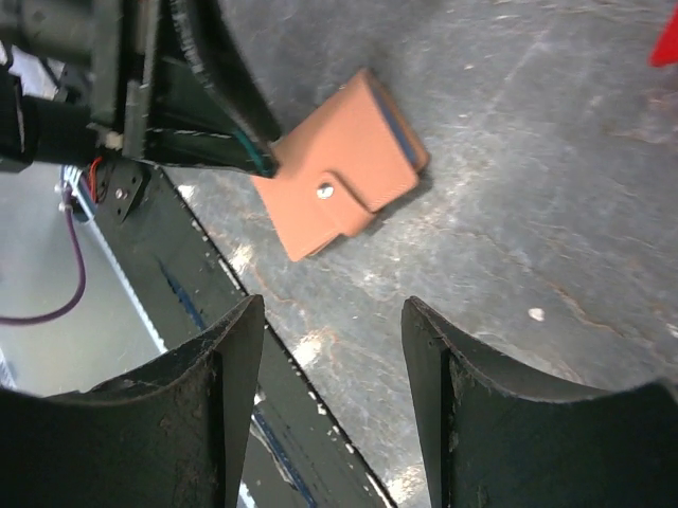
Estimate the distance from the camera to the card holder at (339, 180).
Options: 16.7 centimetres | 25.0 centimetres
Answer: 25.0 centimetres
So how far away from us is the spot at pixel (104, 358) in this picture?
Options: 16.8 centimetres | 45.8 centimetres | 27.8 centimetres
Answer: 45.8 centimetres
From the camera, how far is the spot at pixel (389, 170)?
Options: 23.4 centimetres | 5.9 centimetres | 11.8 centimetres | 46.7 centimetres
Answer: 23.4 centimetres
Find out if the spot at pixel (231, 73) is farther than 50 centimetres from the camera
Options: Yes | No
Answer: No
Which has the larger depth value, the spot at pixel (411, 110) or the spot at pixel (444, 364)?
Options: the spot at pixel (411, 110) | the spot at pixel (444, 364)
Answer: the spot at pixel (411, 110)
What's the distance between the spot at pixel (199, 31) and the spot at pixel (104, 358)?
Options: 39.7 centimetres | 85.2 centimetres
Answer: 39.7 centimetres
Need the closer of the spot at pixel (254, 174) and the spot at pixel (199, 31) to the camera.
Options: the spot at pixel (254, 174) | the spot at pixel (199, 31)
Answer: the spot at pixel (199, 31)
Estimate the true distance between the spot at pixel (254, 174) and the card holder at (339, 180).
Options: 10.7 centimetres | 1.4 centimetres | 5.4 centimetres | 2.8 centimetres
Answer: 5.4 centimetres
